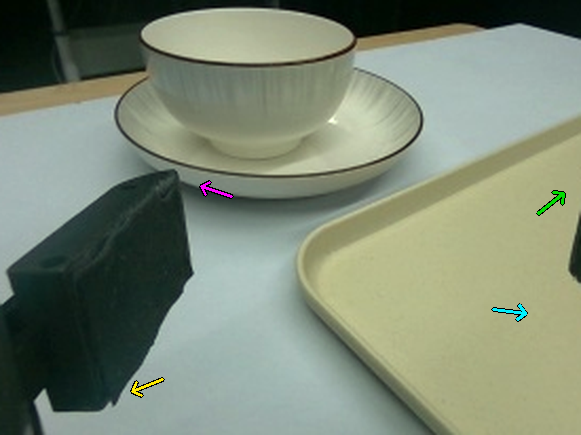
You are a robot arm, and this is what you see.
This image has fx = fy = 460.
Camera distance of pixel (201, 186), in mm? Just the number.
228
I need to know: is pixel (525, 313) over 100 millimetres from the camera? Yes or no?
Yes.
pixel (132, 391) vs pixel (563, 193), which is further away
pixel (563, 193)
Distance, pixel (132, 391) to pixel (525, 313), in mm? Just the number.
150
